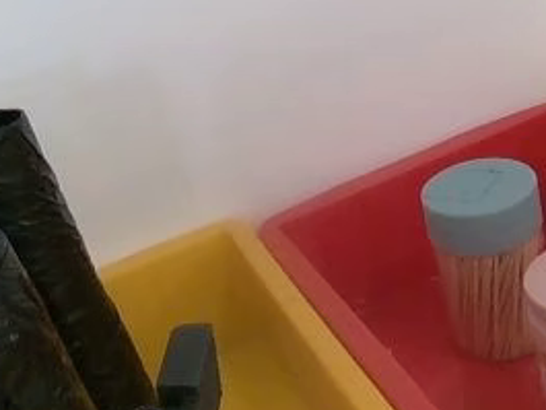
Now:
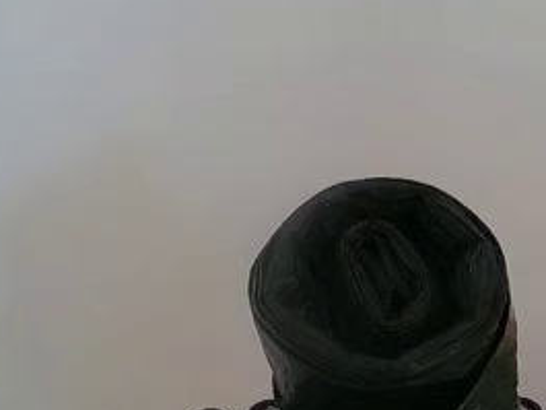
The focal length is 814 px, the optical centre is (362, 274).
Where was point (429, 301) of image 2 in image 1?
moved
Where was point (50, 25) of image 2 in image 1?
out of view
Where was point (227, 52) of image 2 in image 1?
out of view
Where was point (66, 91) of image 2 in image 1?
out of view
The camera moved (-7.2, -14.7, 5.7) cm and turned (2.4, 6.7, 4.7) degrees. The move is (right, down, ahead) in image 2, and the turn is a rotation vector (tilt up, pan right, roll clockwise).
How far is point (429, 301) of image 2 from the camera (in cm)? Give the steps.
In image 1: it moved, so can't triangulate
Estimated depth ~ 12.9 cm
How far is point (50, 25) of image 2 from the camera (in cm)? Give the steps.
In image 1: out of view, so can't triangulate
Estimated depth ~ 24.1 cm
